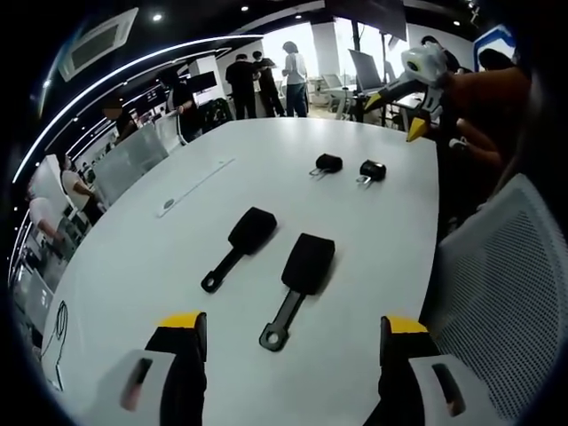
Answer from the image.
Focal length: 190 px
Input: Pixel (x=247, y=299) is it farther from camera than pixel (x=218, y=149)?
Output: No.
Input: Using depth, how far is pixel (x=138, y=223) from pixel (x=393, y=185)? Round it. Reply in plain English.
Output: ~26 inches
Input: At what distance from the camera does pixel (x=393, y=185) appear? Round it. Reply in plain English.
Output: Roughly 14 inches.
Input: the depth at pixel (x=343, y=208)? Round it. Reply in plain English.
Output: Close to 13 inches.
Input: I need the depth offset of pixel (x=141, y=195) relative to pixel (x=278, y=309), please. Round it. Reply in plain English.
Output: by 12 inches
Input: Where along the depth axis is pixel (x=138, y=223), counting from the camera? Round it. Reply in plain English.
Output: It's roughly 16 inches from the lens.
